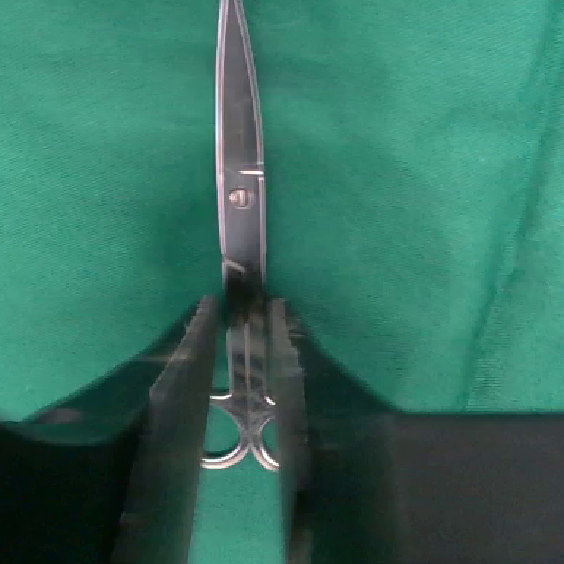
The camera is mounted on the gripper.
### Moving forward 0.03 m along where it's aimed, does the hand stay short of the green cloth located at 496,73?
No

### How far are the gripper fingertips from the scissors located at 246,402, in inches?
1 in

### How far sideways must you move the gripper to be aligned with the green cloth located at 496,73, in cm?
5 cm right

